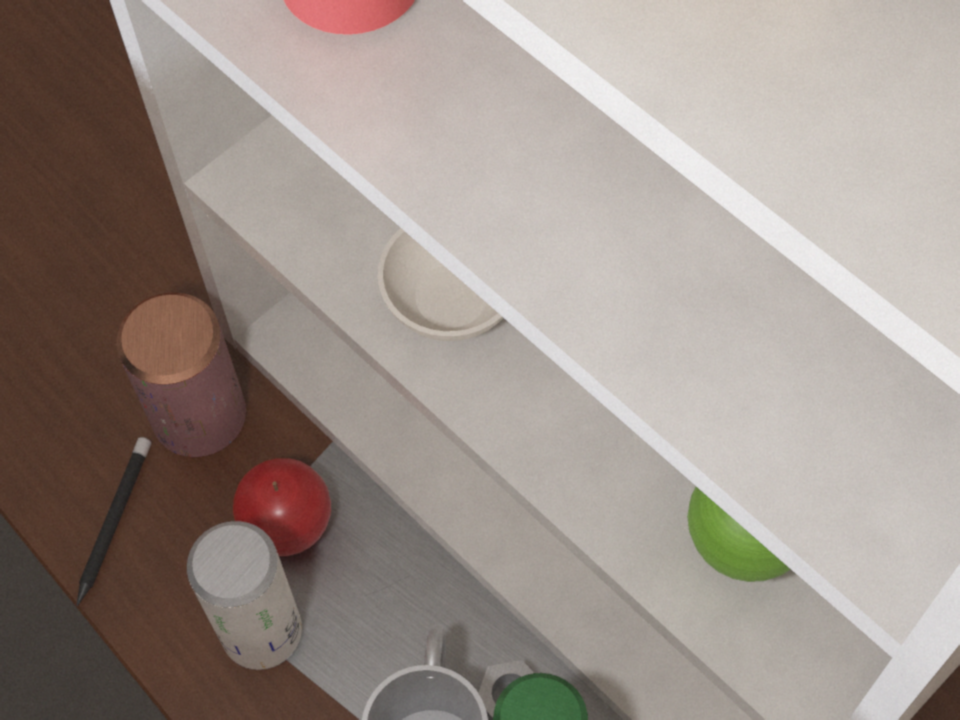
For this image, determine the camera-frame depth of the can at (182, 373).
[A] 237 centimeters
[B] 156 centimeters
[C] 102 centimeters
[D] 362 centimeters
C
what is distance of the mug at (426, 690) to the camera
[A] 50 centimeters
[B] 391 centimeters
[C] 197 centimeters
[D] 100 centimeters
D
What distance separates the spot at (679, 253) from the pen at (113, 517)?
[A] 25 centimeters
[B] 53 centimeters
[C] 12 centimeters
B
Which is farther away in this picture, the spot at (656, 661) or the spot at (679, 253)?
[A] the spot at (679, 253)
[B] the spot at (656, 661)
B
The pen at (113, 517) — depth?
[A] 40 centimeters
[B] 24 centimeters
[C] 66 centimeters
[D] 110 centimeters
D
